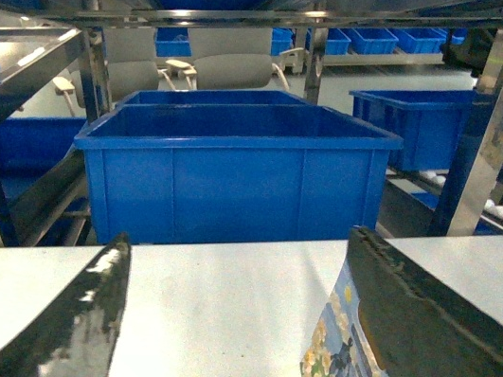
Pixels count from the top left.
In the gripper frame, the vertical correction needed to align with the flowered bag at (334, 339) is 202 mm down.
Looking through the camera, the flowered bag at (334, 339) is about 296 mm away.
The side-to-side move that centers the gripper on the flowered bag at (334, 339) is 88 mm to the right.
